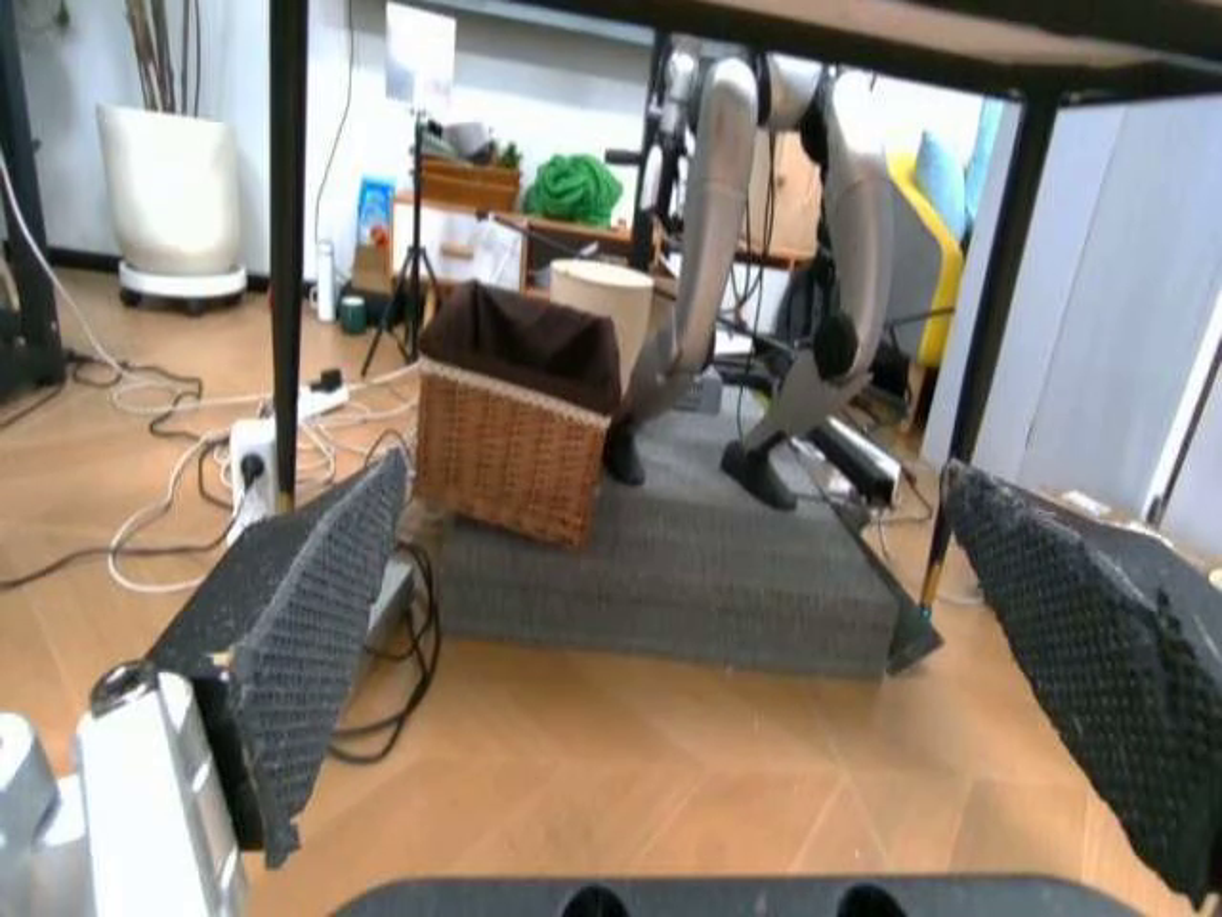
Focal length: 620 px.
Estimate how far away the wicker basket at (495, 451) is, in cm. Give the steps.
Real size ≈ 28.8 cm
Edges: (420, 429), (597, 483)
Size in pixels = √((597 − 420)² + (483 − 429)²) = 185 px
Depth = focal length × real size ÷ size in pixels = 620 × 28.8 ÷ 185 = 96.5 cm
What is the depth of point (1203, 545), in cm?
121.3
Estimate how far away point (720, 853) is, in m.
0.760
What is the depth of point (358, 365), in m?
2.019
